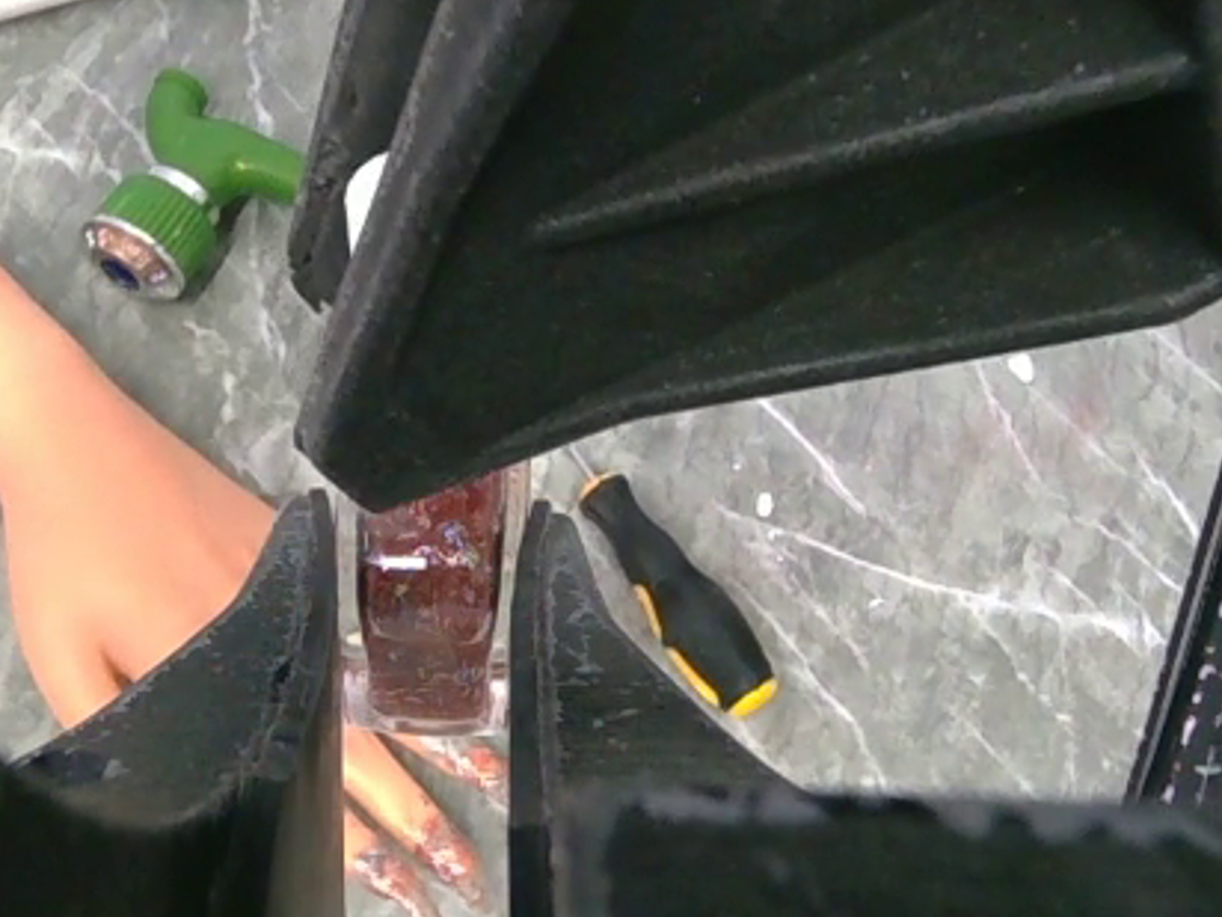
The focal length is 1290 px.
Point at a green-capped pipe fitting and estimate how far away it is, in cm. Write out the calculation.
Position in the image: (226, 167)
Endpoints: (118, 286), (236, 123)
Size in the image = √((236 − 118)² + (286 − 123)²) = 201 px
Physical size ≈ 7.1 cm
Depth = focal length × physical size ÷ size in the image = 1290 × 7.1 ÷ 201 = 45.6 cm
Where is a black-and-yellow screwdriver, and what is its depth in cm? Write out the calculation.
Position in the image: (698, 621)
Endpoints: (599, 479), (758, 708)
Size in the image = √((758 − 599)² + (708 − 479)²) = 279 px
Physical size ≈ 8.5 cm
Depth = focal length × physical size ÷ size in the image = 1290 × 8.5 ÷ 279 = 39.3 cm
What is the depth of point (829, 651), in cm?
40.2
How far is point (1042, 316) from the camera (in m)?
0.099
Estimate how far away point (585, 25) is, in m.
0.087
